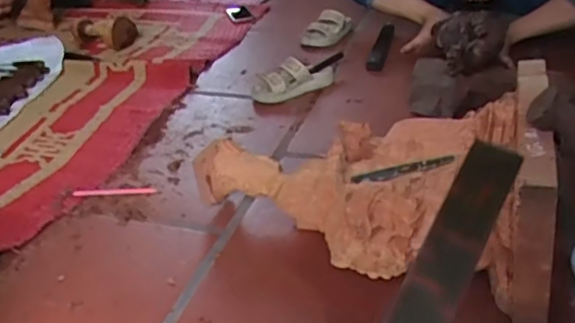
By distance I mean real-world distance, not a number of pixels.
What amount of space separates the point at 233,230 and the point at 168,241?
10.6 centimetres

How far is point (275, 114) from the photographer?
1314 millimetres

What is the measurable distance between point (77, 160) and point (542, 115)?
0.87 metres

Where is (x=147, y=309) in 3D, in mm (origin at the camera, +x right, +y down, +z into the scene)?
(-193, 205, 778)

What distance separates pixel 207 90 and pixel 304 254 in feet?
2.44

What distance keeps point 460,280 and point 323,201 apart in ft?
2.11

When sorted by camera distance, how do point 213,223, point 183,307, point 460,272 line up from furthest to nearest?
point 213,223 > point 183,307 > point 460,272

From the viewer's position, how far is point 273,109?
1.34 metres

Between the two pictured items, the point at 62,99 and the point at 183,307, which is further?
the point at 62,99

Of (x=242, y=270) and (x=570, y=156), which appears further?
(x=242, y=270)

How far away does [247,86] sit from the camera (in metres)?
1.48

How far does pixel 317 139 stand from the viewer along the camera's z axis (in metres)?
1.19

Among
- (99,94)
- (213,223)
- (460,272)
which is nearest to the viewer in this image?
(460,272)

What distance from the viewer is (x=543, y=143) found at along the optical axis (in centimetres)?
66.5

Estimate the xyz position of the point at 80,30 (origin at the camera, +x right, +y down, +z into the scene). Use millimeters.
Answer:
(-690, -438, 1872)

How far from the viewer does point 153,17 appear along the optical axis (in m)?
2.09

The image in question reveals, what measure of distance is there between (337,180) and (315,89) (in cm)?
63.6

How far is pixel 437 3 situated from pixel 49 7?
4.482 ft

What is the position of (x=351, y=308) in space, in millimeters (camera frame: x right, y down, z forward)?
(84, 193, 736)

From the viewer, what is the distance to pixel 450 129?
790 millimetres

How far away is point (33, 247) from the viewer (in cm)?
91.1

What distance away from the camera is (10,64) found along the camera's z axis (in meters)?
1.70

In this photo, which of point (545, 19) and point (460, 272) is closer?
point (460, 272)
